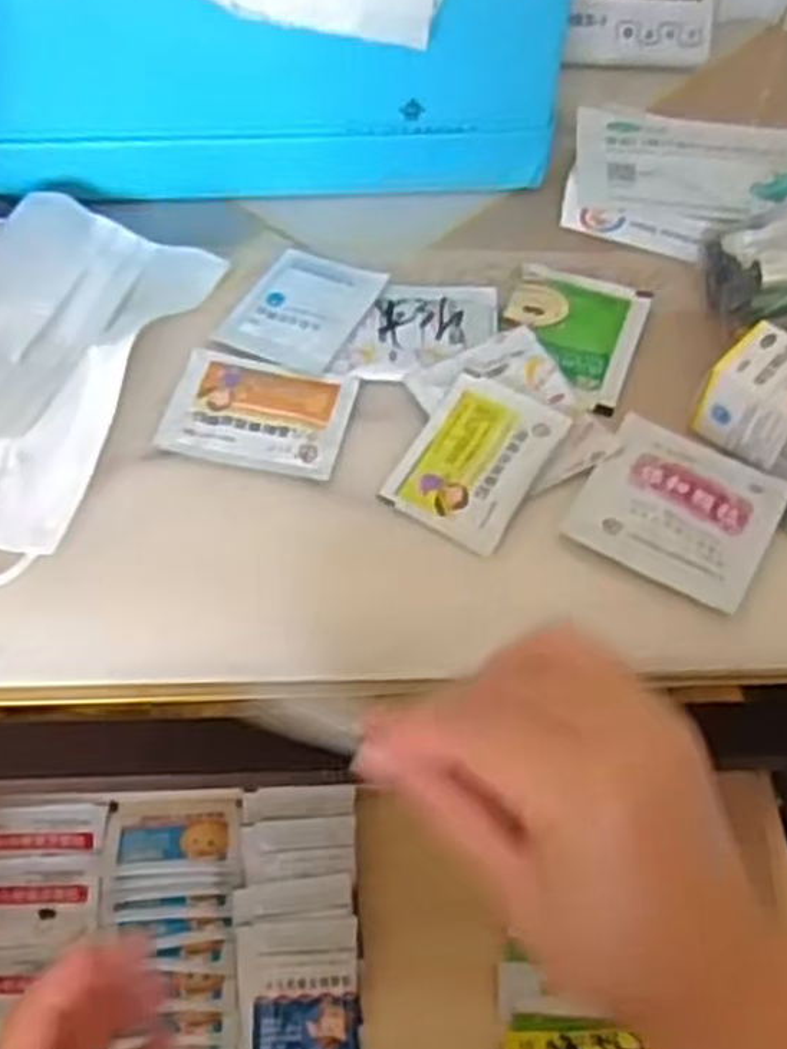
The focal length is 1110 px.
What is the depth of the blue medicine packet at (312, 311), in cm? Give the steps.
Opposite edges: (214, 340), (388, 279)
Real span ≈ 7.8 cm
Span in pixels = sqrt((388 - 214)^2 + (340 - 279)^2) = 184 px
Depth = focal length * real span / span in pixels = 1110 * 7.8 / 184 = 47.1 cm
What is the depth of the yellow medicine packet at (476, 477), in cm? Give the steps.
Opposite edges: (517, 391), (431, 531)
Real span ≈ 6.3 cm
Span in pixels = sqrt((517 - 431)^2 + (531 - 391)^2) = 164 px
Depth = focal length * real span / span in pixels = 1110 * 6.3 / 164 = 42.6 cm
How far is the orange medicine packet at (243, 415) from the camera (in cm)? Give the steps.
Opposite edges: (169, 399), (344, 435)
Real span ≈ 7.0 cm
Span in pixels = sqrt((344 - 169)^2 + (435 - 399)^2) = 179 px
Depth = focal length * real span / span in pixels = 1110 * 7.0 / 179 = 43.4 cm
